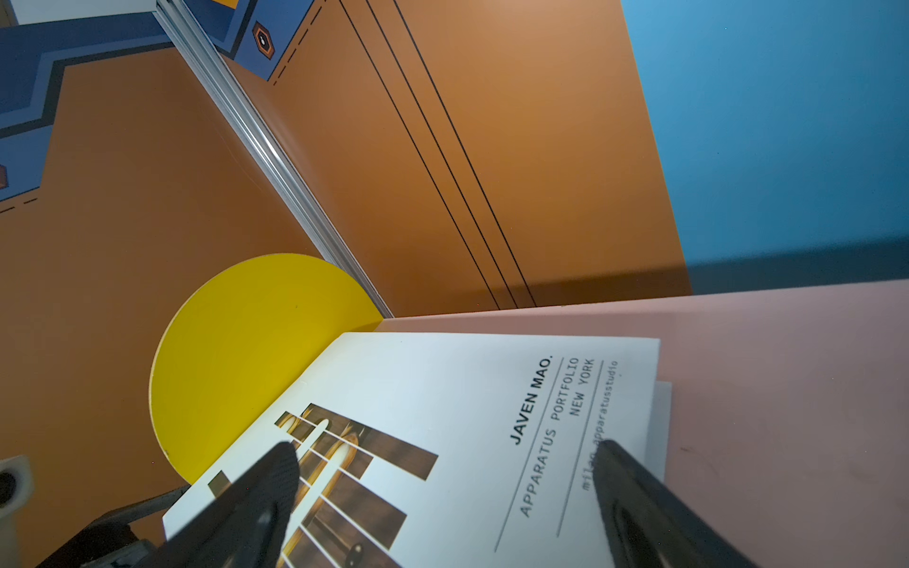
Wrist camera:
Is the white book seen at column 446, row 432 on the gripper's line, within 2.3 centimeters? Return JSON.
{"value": false}
